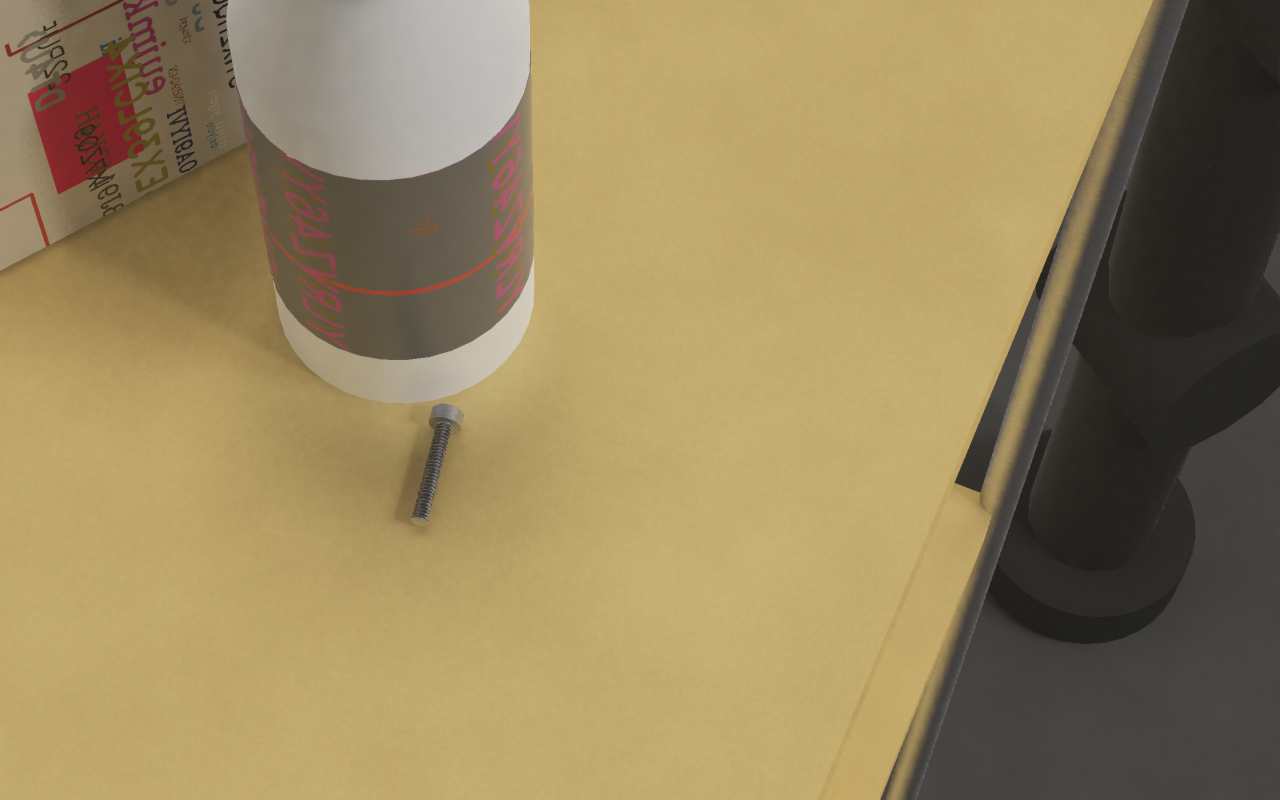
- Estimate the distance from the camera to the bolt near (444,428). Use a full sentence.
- From the viewpoint of this photo, the bolt near (444,428) is 43.5 cm away.
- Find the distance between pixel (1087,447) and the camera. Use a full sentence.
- The camera is separated from pixel (1087,447) by 97.1 cm.
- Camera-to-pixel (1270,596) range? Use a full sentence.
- From the lens, pixel (1270,596) is about 108.1 cm away.
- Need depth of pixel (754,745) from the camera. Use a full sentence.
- Along the camera's viewing axis, pixel (754,745) is 41.2 cm out.
